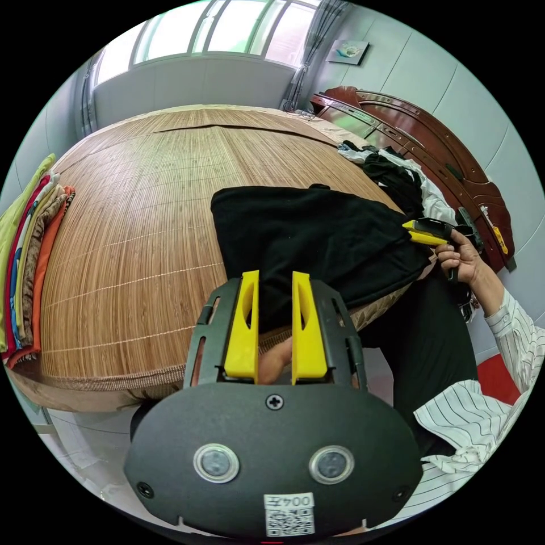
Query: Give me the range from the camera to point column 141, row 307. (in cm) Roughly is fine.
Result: It's about 16 centimetres away.
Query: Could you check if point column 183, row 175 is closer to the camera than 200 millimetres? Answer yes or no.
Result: No.
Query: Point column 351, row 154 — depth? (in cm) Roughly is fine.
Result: It's 72 centimetres away.
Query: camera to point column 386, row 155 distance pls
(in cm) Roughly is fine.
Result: About 70 centimetres from the camera.
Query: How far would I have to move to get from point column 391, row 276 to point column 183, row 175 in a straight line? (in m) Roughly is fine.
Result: My estimate is 0.54 metres.
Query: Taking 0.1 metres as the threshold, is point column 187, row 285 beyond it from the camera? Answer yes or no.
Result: Yes.
